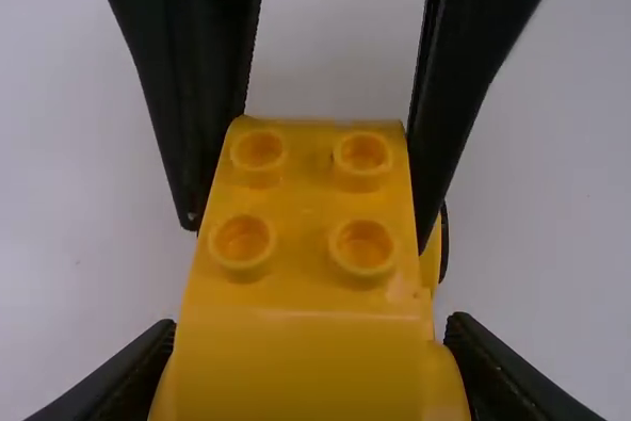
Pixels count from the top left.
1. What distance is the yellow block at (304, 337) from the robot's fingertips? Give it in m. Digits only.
0.042
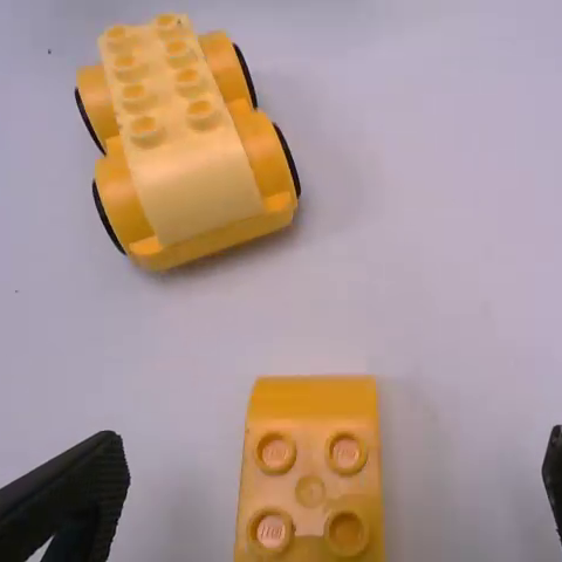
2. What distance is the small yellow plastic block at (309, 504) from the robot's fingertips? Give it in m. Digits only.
0.011
